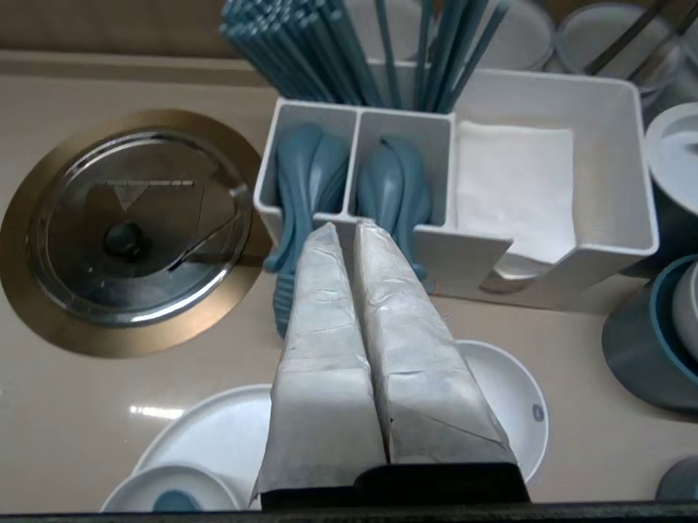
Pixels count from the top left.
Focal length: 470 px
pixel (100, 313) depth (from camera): 0.446 meters
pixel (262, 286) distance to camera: 0.464 meters
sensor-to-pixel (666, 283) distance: 0.390 meters
